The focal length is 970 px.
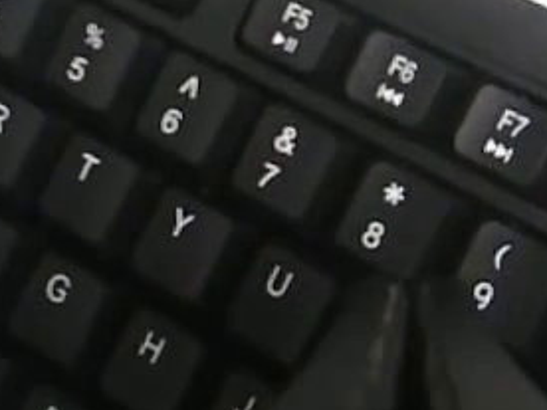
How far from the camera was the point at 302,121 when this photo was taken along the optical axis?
152 mm

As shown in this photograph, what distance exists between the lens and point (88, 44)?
16.7 cm

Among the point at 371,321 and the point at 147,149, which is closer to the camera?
the point at 371,321

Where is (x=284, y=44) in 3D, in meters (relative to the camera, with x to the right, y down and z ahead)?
(0.002, -0.025, 0.154)

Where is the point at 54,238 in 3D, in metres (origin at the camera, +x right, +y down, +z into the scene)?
(-0.036, 0.005, 0.169)

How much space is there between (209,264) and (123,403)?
0.085 ft

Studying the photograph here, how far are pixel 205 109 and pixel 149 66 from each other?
0.043 feet

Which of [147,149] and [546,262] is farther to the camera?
[147,149]

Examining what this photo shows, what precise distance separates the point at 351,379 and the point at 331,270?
61 millimetres

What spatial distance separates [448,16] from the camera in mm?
147

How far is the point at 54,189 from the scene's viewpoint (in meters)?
0.168

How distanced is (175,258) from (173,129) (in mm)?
21

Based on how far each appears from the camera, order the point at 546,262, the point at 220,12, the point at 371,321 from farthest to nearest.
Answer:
the point at 220,12, the point at 546,262, the point at 371,321

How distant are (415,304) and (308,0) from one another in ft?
0.207

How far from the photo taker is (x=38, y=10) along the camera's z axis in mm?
170

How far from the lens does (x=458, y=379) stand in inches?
3.54

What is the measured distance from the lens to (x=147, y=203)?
16.2cm

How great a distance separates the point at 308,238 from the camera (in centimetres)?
15.3

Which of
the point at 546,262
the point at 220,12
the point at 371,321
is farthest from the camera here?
the point at 220,12

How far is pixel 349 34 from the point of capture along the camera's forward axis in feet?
0.496

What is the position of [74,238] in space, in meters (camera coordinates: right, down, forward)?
(-0.032, 0.005, 0.168)

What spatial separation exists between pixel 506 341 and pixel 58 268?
7.4cm

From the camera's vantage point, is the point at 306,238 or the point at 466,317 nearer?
the point at 466,317
